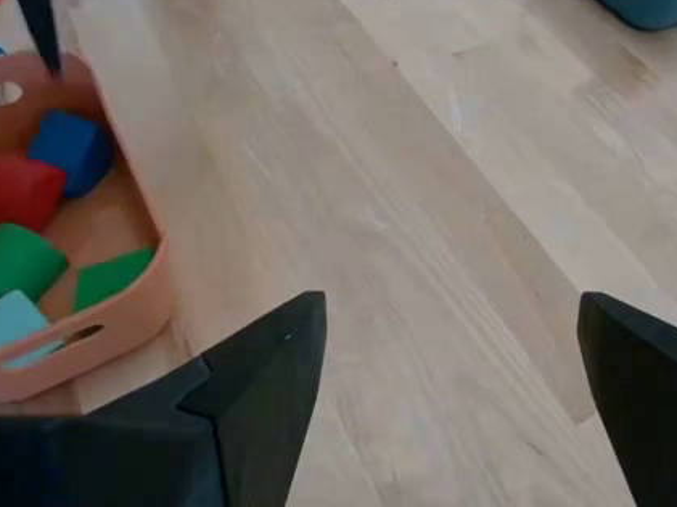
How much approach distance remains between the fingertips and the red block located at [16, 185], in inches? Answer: 5.3 in
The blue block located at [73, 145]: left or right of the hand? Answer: left
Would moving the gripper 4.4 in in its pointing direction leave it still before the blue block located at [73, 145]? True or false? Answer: true
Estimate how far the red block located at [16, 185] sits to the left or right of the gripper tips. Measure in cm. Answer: 19.1 cm left
